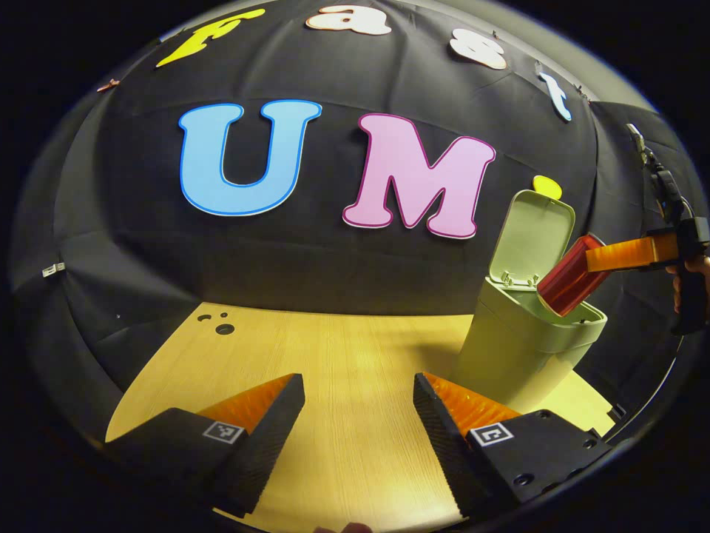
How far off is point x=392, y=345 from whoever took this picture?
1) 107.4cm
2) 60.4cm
2
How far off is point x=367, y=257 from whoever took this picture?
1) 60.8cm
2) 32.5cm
1
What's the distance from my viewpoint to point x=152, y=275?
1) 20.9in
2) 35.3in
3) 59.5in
1
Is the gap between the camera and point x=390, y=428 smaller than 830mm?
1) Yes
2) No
1
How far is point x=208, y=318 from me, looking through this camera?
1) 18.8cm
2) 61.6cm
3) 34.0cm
2
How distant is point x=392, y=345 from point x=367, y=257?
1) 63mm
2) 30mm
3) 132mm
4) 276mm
4
